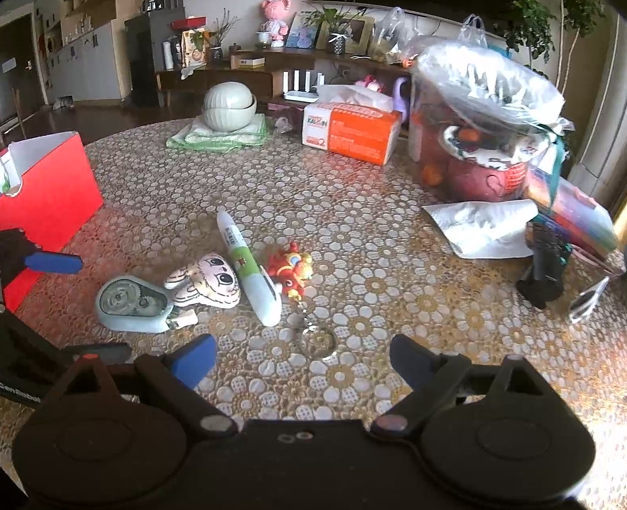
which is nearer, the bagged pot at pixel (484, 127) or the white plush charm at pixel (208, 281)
Should be the white plush charm.

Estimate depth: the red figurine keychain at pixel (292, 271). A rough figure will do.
Its depth is about 25 centimetres.

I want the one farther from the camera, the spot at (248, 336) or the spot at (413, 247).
My answer is the spot at (413, 247).

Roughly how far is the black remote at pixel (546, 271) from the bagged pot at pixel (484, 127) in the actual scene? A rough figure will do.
Close to 18 centimetres.

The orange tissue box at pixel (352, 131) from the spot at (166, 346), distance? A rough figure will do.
That's roughly 35 centimetres.

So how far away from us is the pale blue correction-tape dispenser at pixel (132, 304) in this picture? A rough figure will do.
About 21 centimetres.

